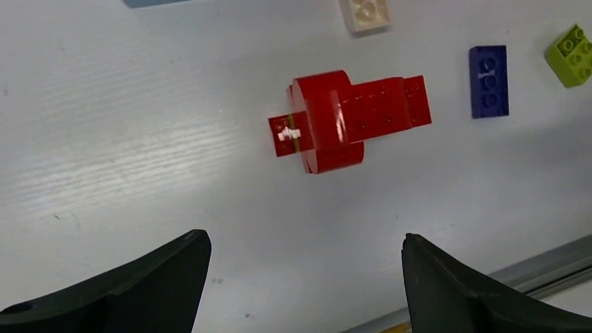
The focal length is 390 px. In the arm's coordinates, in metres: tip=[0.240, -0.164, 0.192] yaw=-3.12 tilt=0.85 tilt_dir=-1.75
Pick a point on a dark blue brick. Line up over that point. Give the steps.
Dark blue brick: at (489, 68)
Going straight down, the gripper lands at: (260, 204)
Error right in the picture ≈ 0.206 m
Error up in the picture ≈ 0.124 m
Picture right, in the arm's axes = (cos(yaw), sin(yaw)) = (cos(-3.12), sin(-3.12)) = (-1.000, -0.022)
Picture up, in the arm's axes = (-sin(yaw), cos(yaw)) = (0.022, -1.000)
Move = error right × picture right + error up × picture up = 0.206 × (-1.000, -0.022) + 0.124 × (0.022, -1.000) = (-0.203, -0.129) m
Goal = tip + move = (0.240, -0.164) + (-0.203, -0.129) = (0.037, -0.293) m
Length of the move = √((-0.203)² + (-0.129)²) = 0.241 m
Lined up to begin with (within 0.02 m)? 0.241 ≥ 0.02, so no
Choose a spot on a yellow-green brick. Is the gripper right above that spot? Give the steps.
Yellow-green brick: at (572, 58)
Going straight down, the gripper lands at: (260, 204)
Error right in the picture ≈ 0.282 m
Error up in the picture ≈ 0.135 m
Picture right, in the arm's axes = (cos(yaw), sin(yaw)) = (cos(-3.12), sin(-3.12)) = (-1.000, -0.022)
Picture up, in the arm's axes = (-sin(yaw), cos(yaw)) = (0.022, -1.000)
Move = error right × picture right + error up × picture up = 0.282 × (-1.000, -0.022) + 0.135 × (0.022, -1.000) = (-0.279, -0.141) m
Goal = tip + move = (0.240, -0.164) + (-0.279, -0.141) = (-0.039, -0.305) m
Length of the move = √((-0.279)² + (-0.141)²) = 0.313 m
Lined up (within 0.02 m)? 0.313 ≥ 0.02, so no
